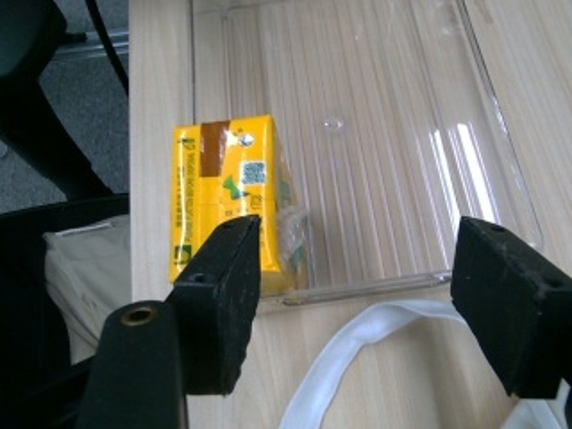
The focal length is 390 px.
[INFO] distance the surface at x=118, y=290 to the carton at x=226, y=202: 0.248 m
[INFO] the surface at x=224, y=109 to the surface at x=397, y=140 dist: 0.131 m
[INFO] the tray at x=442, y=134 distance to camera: 0.267 m
